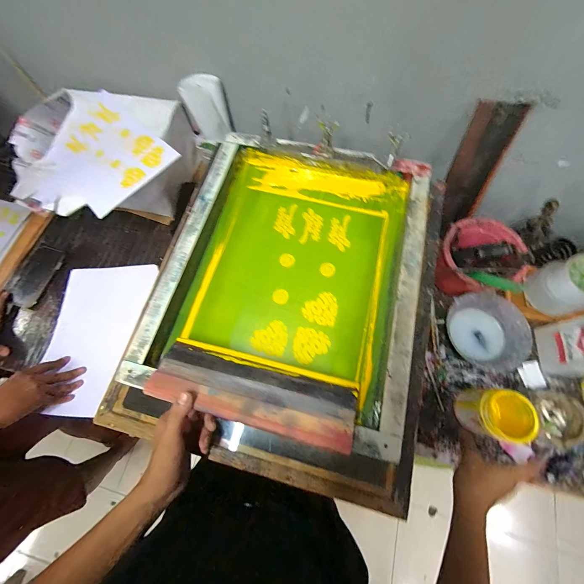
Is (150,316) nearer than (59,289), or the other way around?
(150,316)

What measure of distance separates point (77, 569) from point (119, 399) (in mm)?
214

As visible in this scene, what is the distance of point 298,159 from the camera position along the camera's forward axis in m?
0.553

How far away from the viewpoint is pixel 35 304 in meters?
0.671

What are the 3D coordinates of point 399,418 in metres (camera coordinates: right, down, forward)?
(0.145, 0.171, 0.365)

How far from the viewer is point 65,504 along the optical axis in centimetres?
69.3

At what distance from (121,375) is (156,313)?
10.0cm

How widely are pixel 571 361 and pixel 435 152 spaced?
51.3 centimetres

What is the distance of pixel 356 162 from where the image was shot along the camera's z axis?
52.1 cm

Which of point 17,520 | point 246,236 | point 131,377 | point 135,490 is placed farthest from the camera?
point 17,520

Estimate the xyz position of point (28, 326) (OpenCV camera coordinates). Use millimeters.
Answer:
(-645, 85, 664)

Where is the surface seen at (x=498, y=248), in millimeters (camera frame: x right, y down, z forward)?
(408, -85, 535)

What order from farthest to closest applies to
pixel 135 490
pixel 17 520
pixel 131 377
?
pixel 17 520 → pixel 131 377 → pixel 135 490

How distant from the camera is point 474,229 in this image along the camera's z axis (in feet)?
1.855

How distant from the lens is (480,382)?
57.2 cm

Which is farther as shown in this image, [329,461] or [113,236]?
[113,236]

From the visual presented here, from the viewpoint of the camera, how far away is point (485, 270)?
1.659ft

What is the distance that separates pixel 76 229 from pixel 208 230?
48.8cm

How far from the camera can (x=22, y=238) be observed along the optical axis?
0.730 m

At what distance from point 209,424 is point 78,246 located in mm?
645

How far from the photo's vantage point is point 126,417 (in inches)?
17.31

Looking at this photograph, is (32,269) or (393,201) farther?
(32,269)

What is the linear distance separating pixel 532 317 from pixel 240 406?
653mm
